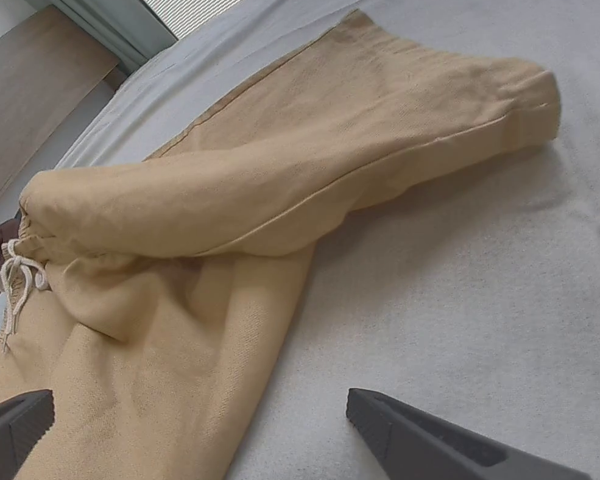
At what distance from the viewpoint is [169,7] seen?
3.136ft

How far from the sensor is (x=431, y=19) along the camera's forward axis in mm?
214

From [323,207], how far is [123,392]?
0.411ft

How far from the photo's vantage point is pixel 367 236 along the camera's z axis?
0.455 ft

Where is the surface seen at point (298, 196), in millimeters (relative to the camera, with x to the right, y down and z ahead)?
(0, -15, 109)

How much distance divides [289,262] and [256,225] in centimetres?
2.4

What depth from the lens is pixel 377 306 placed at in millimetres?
118

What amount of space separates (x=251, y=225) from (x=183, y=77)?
485mm

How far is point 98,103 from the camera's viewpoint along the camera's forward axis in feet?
3.195

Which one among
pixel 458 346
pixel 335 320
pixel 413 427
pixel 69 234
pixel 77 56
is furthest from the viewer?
pixel 77 56

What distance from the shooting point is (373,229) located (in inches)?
5.47

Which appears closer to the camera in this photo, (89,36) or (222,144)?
(222,144)

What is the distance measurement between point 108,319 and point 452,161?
17.5cm

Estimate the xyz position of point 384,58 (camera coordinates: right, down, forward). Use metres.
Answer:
(0.064, -0.123, 0.207)

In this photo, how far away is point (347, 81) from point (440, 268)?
0.154 meters

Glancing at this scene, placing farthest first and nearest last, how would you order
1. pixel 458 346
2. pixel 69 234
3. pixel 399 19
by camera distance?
pixel 399 19, pixel 69 234, pixel 458 346

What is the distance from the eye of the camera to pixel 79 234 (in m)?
0.156

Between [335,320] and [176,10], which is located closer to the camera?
[335,320]

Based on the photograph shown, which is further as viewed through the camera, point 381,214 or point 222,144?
point 222,144

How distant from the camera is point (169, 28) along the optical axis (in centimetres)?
102.5

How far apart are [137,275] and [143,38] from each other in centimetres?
123.2

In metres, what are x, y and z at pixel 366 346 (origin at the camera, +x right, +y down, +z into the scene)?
(0.024, 0.037, 0.111)

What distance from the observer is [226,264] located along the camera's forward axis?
14.5cm
